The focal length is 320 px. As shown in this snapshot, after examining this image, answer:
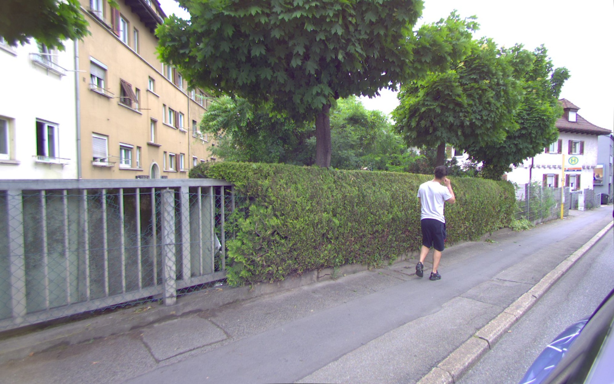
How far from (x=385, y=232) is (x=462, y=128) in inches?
134

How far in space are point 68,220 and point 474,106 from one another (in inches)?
288

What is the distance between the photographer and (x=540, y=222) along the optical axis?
44.8ft

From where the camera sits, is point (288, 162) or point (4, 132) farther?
point (4, 132)

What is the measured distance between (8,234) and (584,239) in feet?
42.1

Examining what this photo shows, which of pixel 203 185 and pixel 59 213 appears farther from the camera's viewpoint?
pixel 203 185

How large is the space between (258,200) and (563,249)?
316 inches

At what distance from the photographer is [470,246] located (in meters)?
7.50

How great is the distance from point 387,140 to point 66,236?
468 inches

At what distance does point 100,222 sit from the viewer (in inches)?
113

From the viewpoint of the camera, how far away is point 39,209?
2589 mm

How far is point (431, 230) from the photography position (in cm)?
498

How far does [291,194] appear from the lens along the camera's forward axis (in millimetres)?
3943

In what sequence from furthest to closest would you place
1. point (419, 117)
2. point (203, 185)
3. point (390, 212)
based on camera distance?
point (419, 117) > point (390, 212) > point (203, 185)

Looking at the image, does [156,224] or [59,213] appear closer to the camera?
[59,213]

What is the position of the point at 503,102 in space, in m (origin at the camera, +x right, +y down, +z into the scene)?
(4.38, -1.81, 6.92)

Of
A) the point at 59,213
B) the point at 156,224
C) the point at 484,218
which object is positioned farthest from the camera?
the point at 484,218

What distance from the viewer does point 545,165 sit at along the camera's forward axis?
26.3 metres

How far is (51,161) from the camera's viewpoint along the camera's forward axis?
10.2 meters

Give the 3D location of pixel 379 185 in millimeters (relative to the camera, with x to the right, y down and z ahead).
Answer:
(1281, -49, 5313)

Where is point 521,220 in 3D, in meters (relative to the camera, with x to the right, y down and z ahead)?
(7.95, 1.12, 11.57)

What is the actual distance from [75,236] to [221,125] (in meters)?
10.7

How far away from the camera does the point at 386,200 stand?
5330mm
